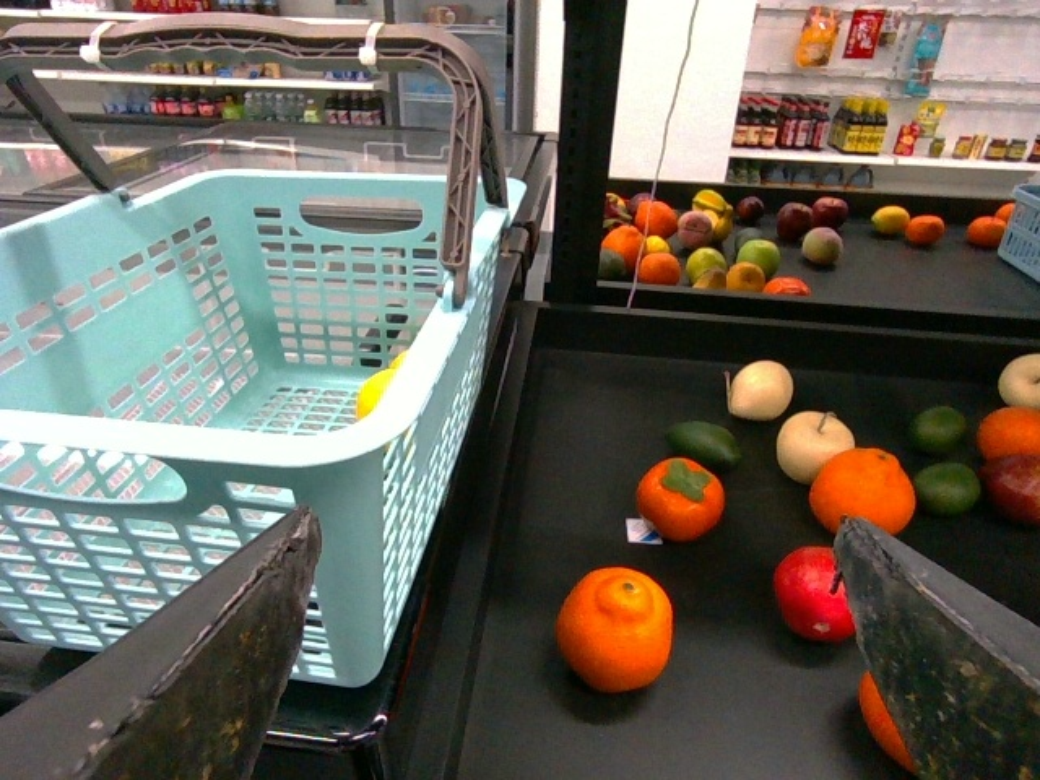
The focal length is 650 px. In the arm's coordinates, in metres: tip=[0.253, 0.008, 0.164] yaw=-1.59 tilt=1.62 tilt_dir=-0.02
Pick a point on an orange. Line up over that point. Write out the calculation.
Orange: pixel (615, 616)
Where the gripper would land: below the image
Offset right in the image: about 0.075 m
Offset up in the image: about 0.273 m
Image right, in the arm's axes = (cos(yaw), sin(yaw)) = (cos(-1.59), sin(-1.59)) = (-0.019, -1.000)
Image up, in the arm's axes = (-sin(yaw), cos(yaw)) = (1.000, -0.019)
Move = offset right * image right + offset up * image up = 0.075 * (-0.019, -1.000) + 0.273 * (1.000, -0.019) = (0.272, -0.080) m
New position = tip + move = (0.253, 0.008) + (0.272, -0.080) = (0.525, -0.072) m
Length of the move = sqrt(0.272^2 + (-0.080)^2) = 0.284 m
Lined up to begin with (within 0.02 m)? 0.284 >= 0.02, so no
